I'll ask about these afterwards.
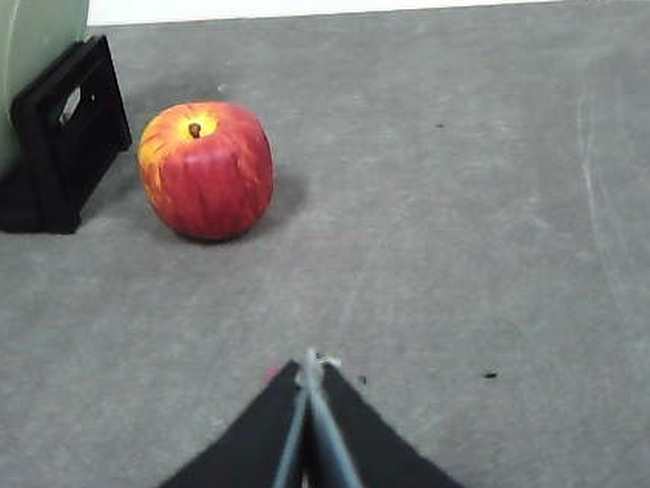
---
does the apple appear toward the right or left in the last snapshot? left
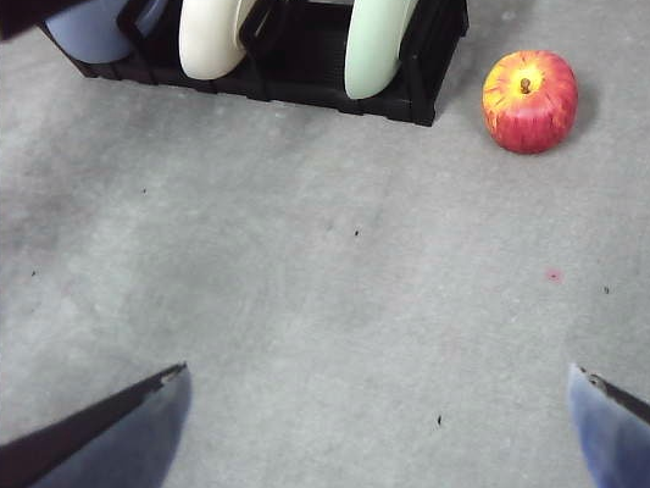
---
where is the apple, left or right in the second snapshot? right
